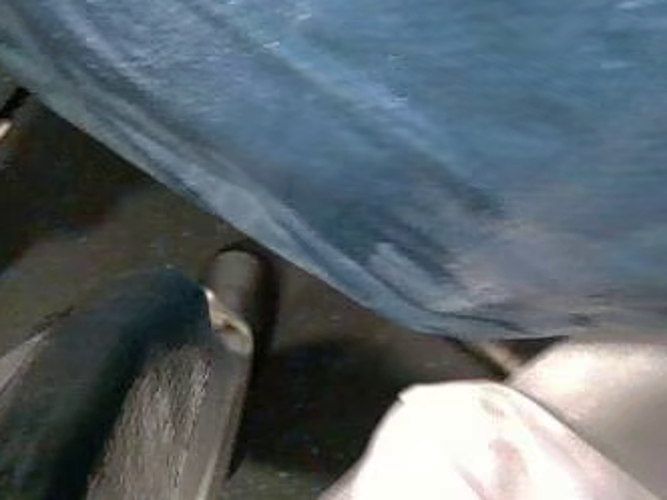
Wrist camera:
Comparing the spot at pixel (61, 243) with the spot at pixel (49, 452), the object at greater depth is the spot at pixel (61, 243).
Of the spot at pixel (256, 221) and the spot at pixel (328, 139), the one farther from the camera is the spot at pixel (256, 221).
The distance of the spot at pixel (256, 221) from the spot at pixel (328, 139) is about 19.3 cm.
